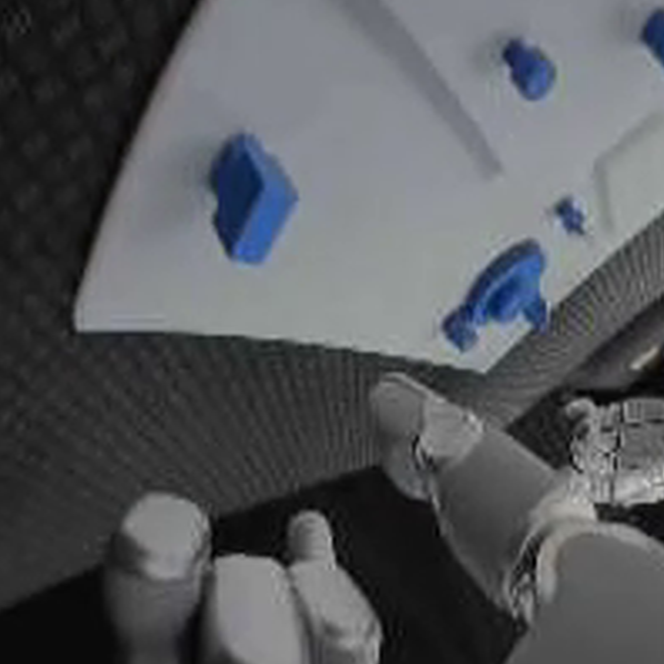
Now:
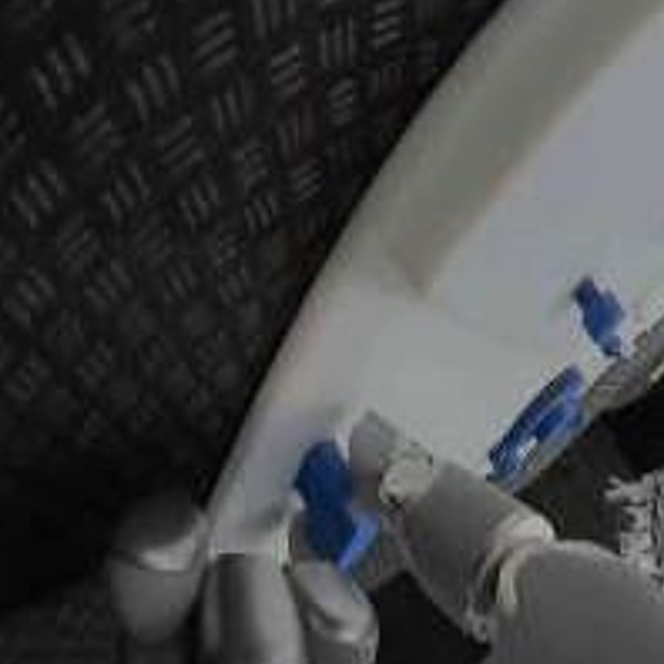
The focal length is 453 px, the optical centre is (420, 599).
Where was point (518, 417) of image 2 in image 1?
[473, 284]
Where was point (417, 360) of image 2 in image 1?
[342, 94]
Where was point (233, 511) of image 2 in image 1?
[143, 201]
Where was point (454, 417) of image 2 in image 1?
[393, 220]
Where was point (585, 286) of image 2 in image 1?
[514, 50]
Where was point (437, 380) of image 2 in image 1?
[367, 140]
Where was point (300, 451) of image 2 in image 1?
[215, 151]
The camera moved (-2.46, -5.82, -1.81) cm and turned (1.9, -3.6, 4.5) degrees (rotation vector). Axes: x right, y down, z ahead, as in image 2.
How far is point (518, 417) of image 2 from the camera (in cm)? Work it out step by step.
Same point in image 1: (473, 284)
Lens distortion: too large to triangulate
Depth ≈ 27.5 cm
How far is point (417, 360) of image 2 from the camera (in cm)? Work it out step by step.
Same point in image 1: (342, 94)
Lens distortion: too large to triangulate
Depth ≈ 12.3 cm
